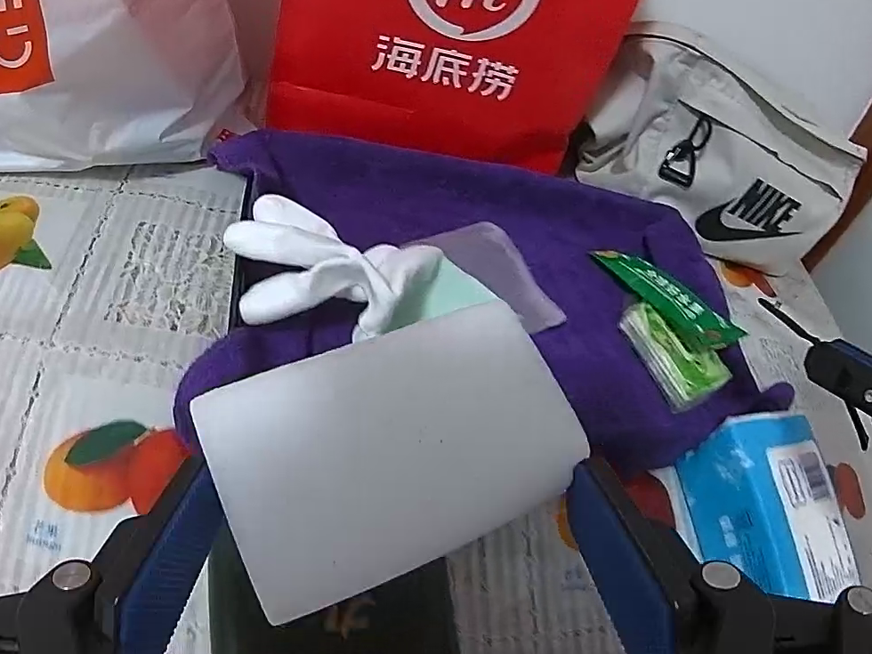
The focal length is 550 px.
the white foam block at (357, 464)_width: 4.9 cm
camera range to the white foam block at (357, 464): 10.8 cm
